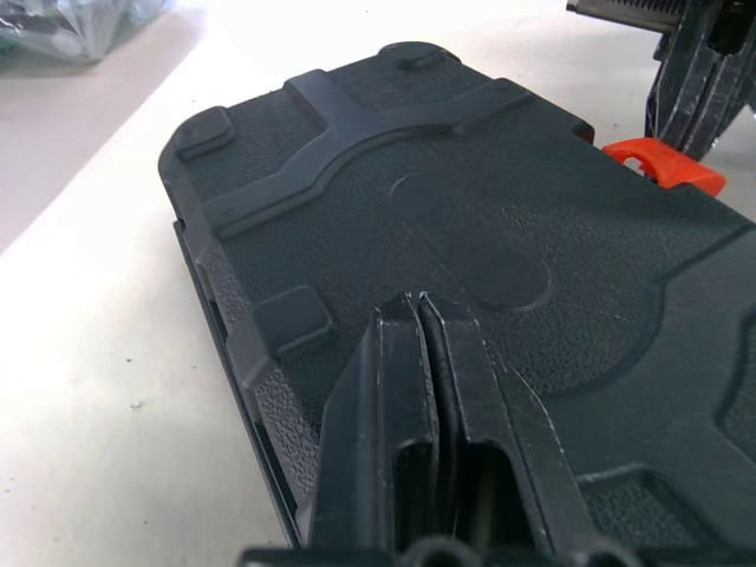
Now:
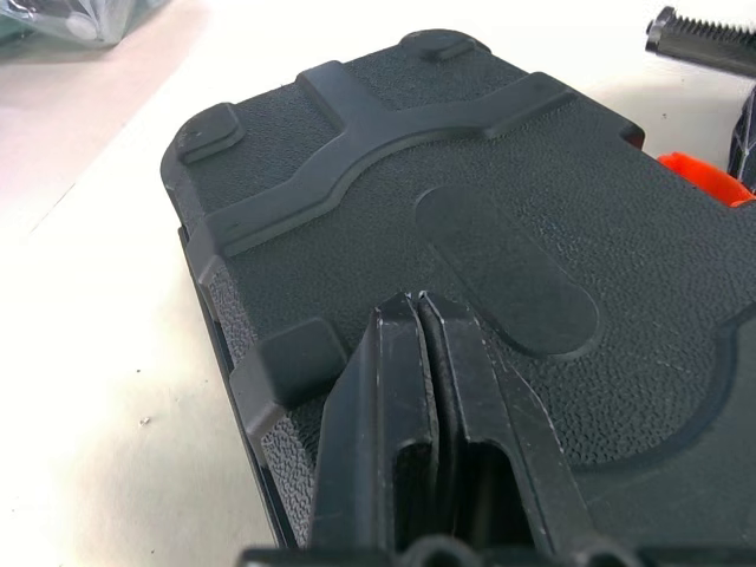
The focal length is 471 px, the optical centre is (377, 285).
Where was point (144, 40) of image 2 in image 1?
[129, 57]
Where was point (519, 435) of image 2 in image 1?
on the gripper
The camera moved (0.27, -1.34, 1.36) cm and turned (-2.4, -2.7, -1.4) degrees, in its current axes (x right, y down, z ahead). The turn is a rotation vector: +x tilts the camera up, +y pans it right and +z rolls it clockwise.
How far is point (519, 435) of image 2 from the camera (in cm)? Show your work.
In image 1: it moves with the camera, so can't triangulate
Estimated depth ~ 5.9 cm
